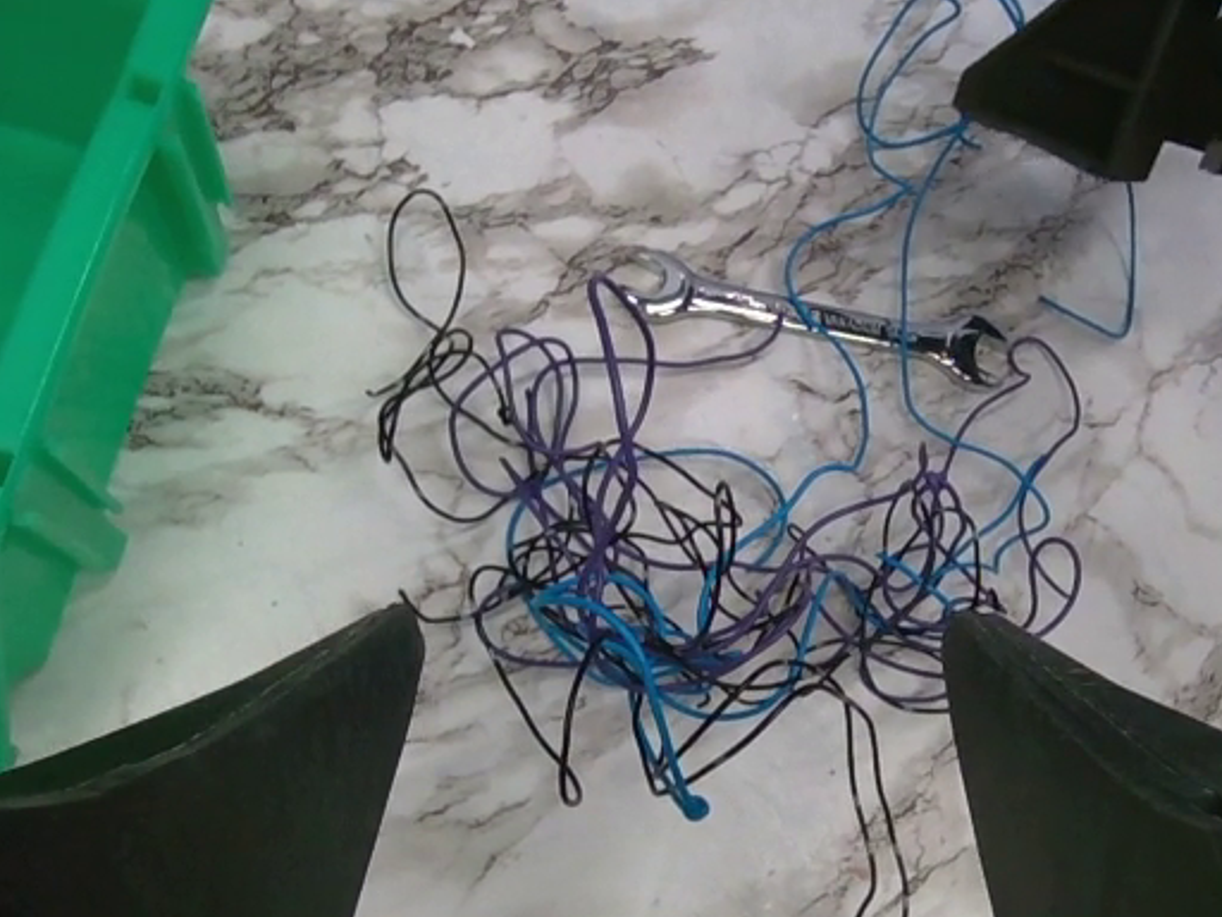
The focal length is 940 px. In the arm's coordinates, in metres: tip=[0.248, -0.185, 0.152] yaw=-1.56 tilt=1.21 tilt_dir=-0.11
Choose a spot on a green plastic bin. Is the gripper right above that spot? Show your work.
Green plastic bin: at (91, 185)
Going straight down, the gripper lands at: (560, 721)
Gap right in the image: about -0.115 m
Gap up in the image: about 0.097 m
Image right, in the arm's axes = (cos(yaw), sin(yaw)) = (cos(-1.56), sin(-1.56)) = (0.011, -1.000)
Image up, in the arm's axes = (-sin(yaw), cos(yaw)) = (1.000, 0.011)
Move = gap right * image right + gap up * image up = -0.115 * (0.011, -1.000) + 0.097 * (1.000, 0.011) = (0.096, 0.116) m
New position = tip + move = (0.248, -0.185) + (0.096, 0.116) = (0.344, -0.069) m
Length of the move = sqrt(0.096^2 + 0.116^2) = 0.151 m
Lined up (within 0.02 m)? 0.151 >= 0.02, so no
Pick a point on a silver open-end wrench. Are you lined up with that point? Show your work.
Silver open-end wrench: at (681, 294)
Going straight down, the gripper lands at: (560, 721)
Gap right in the image: about 0.032 m
Gap up in the image: about 0.142 m
Image right, in the arm's axes = (cos(yaw), sin(yaw)) = (cos(-1.56), sin(-1.56)) = (0.011, -1.000)
Image up, in the arm's axes = (-sin(yaw), cos(yaw)) = (1.000, 0.011)
Move = gap right * image right + gap up * image up = 0.032 * (0.011, -1.000) + 0.142 * (1.000, 0.011) = (0.142, -0.030) m
New position = tip + move = (0.248, -0.185) + (0.142, -0.030) = (0.390, -0.215) m
Length of the move = sqrt(0.142^2 + (-0.030)^2) = 0.145 m
Lined up (within 0.02 m)? 0.145 >= 0.02, so no
